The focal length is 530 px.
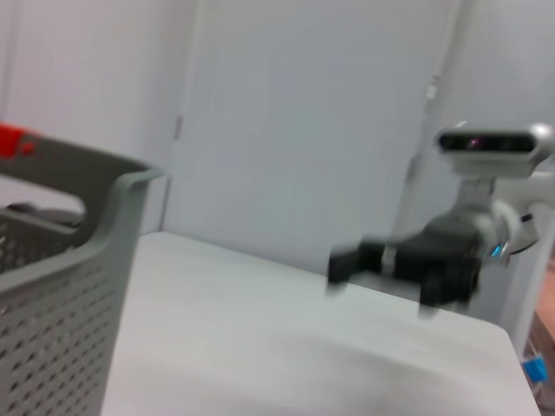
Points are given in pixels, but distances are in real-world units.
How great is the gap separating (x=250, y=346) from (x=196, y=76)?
0.51 m

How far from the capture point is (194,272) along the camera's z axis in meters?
0.76

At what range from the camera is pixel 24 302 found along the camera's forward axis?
9.43 inches

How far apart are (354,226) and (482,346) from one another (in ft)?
0.89

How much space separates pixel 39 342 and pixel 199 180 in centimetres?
67.3

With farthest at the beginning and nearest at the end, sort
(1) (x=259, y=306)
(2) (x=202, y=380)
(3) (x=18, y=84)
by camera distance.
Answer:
(1) (x=259, y=306)
(3) (x=18, y=84)
(2) (x=202, y=380)

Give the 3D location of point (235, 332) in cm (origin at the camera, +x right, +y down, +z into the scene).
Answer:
(-4.1, 13.7, 59.5)

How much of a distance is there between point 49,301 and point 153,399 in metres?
0.21

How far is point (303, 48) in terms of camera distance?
85.8 cm

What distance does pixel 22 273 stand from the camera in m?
0.23

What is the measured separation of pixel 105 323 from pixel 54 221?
5.47 inches

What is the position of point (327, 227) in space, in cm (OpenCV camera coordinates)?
(9.3, 2.8, 88.9)

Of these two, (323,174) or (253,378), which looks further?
(323,174)

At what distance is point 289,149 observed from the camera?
0.88 metres

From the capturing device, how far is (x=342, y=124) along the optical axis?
86.1 centimetres

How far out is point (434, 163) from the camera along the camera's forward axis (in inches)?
33.22

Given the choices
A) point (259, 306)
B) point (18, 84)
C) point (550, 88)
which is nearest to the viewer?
point (18, 84)

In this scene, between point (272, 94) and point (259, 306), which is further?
point (272, 94)

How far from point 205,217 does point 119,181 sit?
63.7 cm

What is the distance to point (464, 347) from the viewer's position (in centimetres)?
68.8

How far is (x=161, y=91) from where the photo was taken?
2.728ft

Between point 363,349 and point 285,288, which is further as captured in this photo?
point 285,288

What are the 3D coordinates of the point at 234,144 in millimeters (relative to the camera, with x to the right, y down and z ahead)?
(-64, -114, 900)
